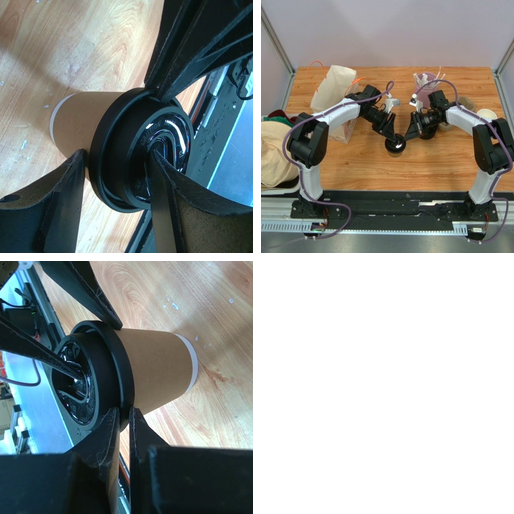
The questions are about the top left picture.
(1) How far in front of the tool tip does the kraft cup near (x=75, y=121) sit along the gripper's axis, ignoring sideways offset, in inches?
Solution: Roughly 1.0 inches ahead of the tips.
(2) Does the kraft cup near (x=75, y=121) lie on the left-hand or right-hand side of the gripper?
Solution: I'd say left.
